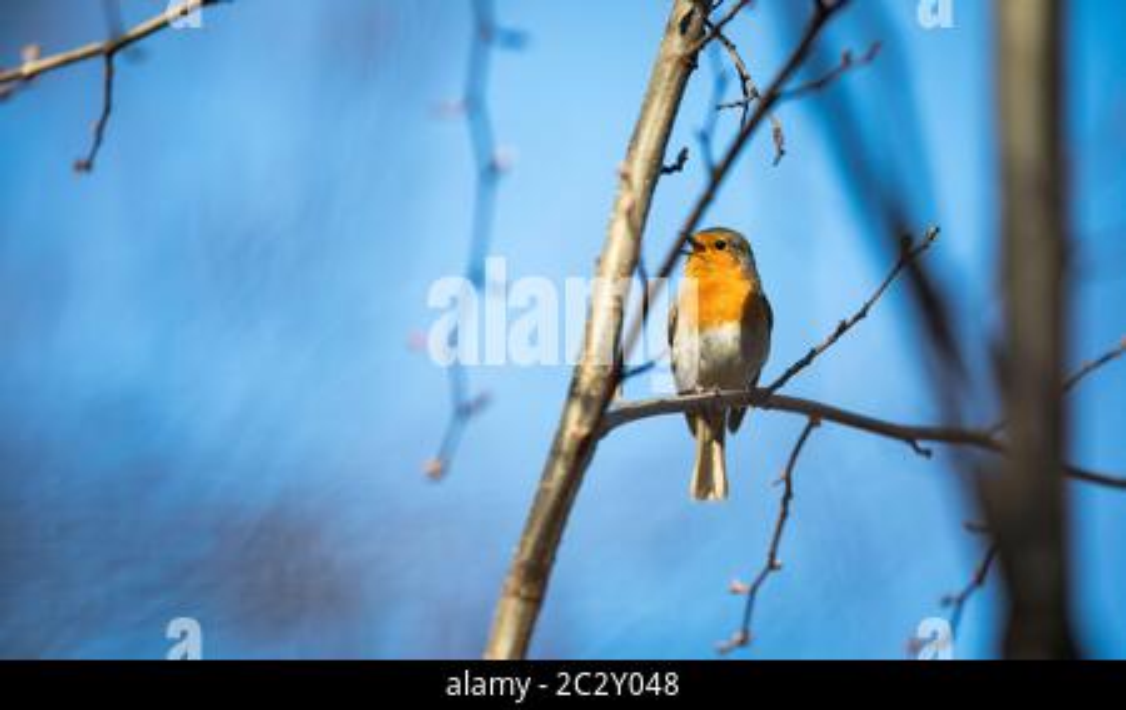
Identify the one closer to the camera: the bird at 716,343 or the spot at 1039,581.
the spot at 1039,581
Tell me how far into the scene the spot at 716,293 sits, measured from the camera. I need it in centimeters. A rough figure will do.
101cm
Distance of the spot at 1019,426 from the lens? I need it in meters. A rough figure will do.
0.43m
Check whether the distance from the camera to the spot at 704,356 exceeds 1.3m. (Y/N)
N
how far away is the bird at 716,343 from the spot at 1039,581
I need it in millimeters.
572mm
